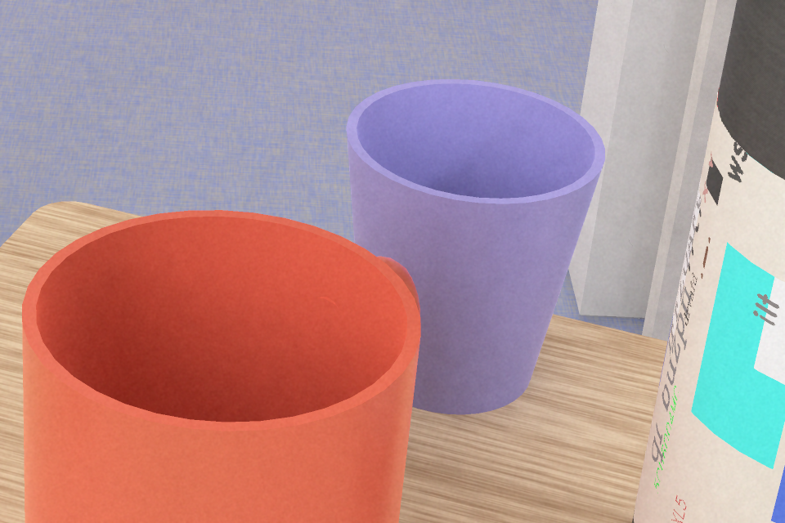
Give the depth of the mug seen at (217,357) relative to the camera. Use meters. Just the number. 0.477
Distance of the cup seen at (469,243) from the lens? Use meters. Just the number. 0.530
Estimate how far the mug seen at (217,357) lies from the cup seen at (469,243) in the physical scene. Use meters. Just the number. 0.089
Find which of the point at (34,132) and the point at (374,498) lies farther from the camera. point at (34,132)
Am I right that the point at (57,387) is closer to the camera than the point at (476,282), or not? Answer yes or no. yes
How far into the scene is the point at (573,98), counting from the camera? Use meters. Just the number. 2.768
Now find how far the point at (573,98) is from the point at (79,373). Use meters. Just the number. 2.350
